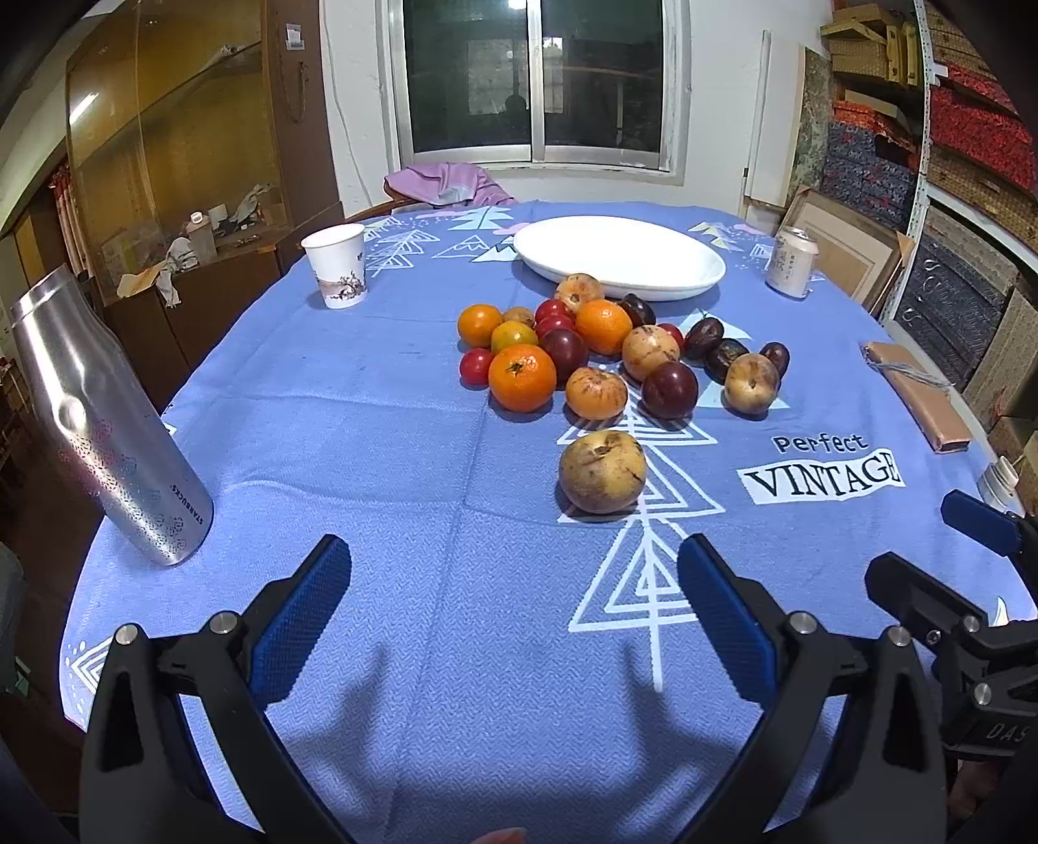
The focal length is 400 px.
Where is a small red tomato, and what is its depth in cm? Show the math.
Pixel: (473, 367)
Edge pixels: (470, 387), (479, 348)
Size in pixels = sqrt((479 - 470)^2 + (387 - 348)^2) = 40 px
Physical size: about 2.9 cm
Distance from the camera = focal length * physical size / size in pixels = 400 * 2.9 / 40 = 29.0 cm
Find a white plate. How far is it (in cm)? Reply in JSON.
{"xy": [654, 261], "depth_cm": 46.5}
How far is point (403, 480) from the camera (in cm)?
23.2
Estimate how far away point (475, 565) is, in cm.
19.2
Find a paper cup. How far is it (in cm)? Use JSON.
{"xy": [333, 250], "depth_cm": 35.9}
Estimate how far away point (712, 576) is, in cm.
8.7
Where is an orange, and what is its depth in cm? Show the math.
Pixel: (524, 371)
Edge pixels: (522, 343), (522, 412)
Size in pixels = 412 - 343 = 69 px
Physical size: about 4.6 cm
Distance from the camera = focal length * physical size / size in pixels = 400 * 4.6 / 69 = 26.7 cm
